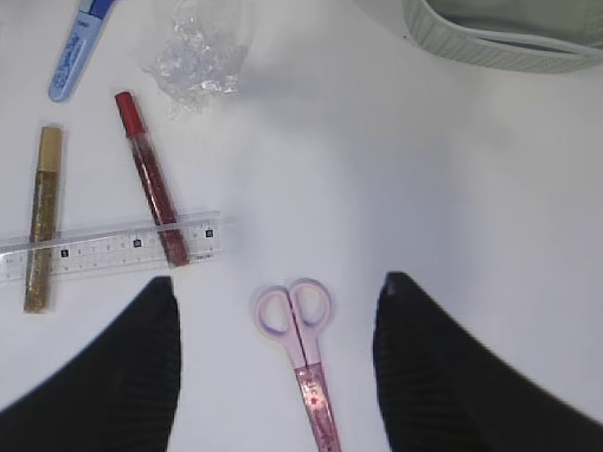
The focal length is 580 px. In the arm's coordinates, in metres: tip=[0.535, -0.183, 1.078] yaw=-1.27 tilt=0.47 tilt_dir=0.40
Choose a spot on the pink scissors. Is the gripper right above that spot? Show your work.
Pink scissors: pixel (303, 363)
Going straight down, the gripper lands at: (287, 223)
Offset right in the image ≈ 0.011 m
Offset up in the image ≈ -0.093 m
Image right, in the arm's axes = (cos(yaw), sin(yaw)) = (cos(-1.27), sin(-1.27)) = (0.296, -0.955)
Image up, in the arm's axes = (-sin(yaw), cos(yaw)) = (0.955, 0.296)
Move = offset right × image right + offset up × image up = 0.011 × (0.296, -0.955) + (-0.093) × (0.955, 0.296) = (-0.086, -0.038) m
New position = tip + move = (0.535, -0.183) + (-0.086, -0.038) = (0.449, -0.221) m
Distance to move = √((-0.086)² + (-0.038)²) = 0.094 m
Lined up (within 0.02 m)? 0.094 ≥ 0.02, so no
